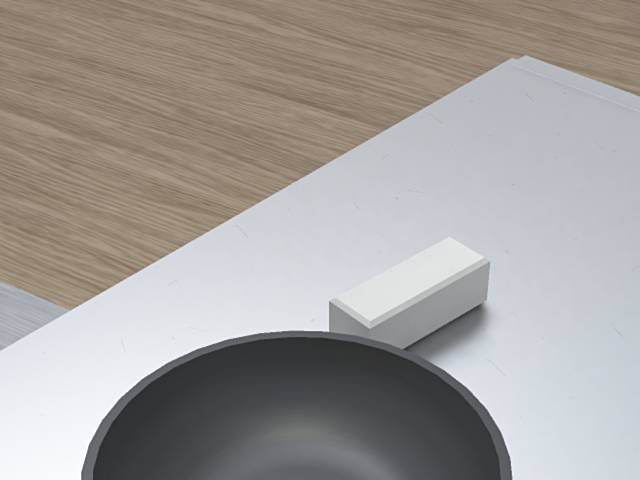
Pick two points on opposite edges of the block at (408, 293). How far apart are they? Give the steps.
True span: about 2.4 cm
Endpoints: (394, 267), (429, 333)
Apparent span = sqrt((429 - 394)^2 + (333 - 267)^2) = 75 px
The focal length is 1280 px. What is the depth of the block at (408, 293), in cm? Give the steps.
Depth = focal length * true span / apparent span = 1280 * 2.4 / 75 = 41.0 cm
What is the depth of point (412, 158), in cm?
50.9
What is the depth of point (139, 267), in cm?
229.9
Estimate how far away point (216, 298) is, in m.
0.434
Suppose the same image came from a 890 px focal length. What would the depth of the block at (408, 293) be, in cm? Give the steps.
Depth = focal length * true span / apparent span = 890 * 2.4 / 75 = 28.5 cm
